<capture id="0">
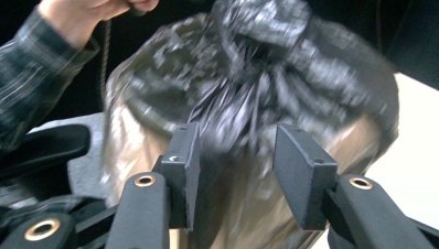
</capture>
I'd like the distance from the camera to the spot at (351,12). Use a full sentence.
From the viewpoint of this photo, the spot at (351,12) is 57.2 inches away.
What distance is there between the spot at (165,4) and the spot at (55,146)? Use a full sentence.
The real-world distance between the spot at (165,4) and the spot at (55,146) is approximately 34.2 inches.
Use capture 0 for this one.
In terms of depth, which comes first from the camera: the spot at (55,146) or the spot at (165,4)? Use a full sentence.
Of the spot at (55,146) and the spot at (165,4), the lower depth value goes to the spot at (55,146).
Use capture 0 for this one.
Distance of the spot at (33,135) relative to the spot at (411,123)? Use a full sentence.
The straight-line distance between the spot at (411,123) and the spot at (33,135) is 26.5 inches.
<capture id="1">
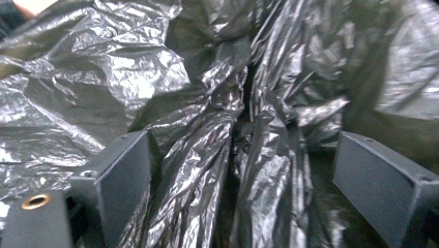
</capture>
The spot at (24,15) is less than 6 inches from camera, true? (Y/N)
N.
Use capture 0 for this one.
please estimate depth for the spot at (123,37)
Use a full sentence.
The photo places the spot at (123,37) at a depth of 43.0 inches.
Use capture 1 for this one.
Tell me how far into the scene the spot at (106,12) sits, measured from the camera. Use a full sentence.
The spot at (106,12) has a depth from the camera of 6.3 inches.
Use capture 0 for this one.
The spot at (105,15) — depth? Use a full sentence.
Relative to the camera, the spot at (105,15) sits at a depth of 11.7 inches.
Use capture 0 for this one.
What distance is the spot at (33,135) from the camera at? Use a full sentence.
The range from the camera to the spot at (33,135) is 17.4 inches.
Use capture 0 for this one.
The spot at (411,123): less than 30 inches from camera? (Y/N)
Y.
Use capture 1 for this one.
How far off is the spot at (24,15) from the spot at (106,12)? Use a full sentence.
The segment joining the spot at (106,12) and the spot at (24,15) has a length of 8.2 inches.
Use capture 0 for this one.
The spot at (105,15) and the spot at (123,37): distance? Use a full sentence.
The spot at (105,15) and the spot at (123,37) sit about 35.0 inches from each other.
